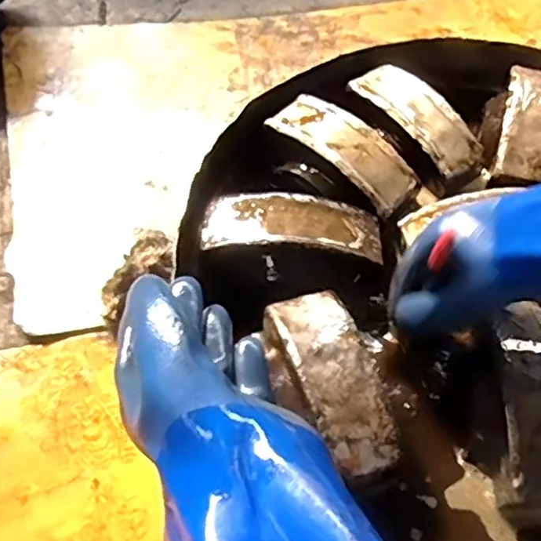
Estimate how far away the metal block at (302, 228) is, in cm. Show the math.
Edge pixels: (203, 218), (380, 232)
Real size ≈ 16.2 cm
Size in pixels = √((380 − 203)² + (232 − 218)²) = 178 px
Focal length ≈ 620 px
Depth = focal length × real size / size in pixels = 620 × 16.2 / 178 = 56.4 cm
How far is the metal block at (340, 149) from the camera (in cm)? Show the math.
Edge pixels: (290, 103), (410, 198)
Real size ≈ 15.3 cm
Size in pixels = √((410 − 290)² + (198 − 103)²) = 153 px
Depth = focal length × real size / size in pixels = 620 × 15.3 / 153 = 62.0 cm
